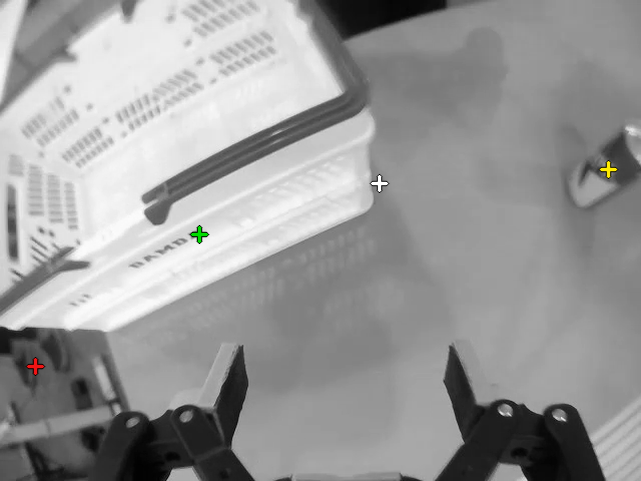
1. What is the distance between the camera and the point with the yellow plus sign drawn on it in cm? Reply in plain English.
Roughly 27.0 cm from the viewpoint.
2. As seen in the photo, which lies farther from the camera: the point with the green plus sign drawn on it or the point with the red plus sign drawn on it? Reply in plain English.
The point with the red plus sign drawn on it, it's more distant.
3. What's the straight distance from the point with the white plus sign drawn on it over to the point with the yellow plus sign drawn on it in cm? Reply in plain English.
The distance is about 25.0 cm.
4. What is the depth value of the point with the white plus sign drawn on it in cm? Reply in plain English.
I'd estimate 39.6 cm.
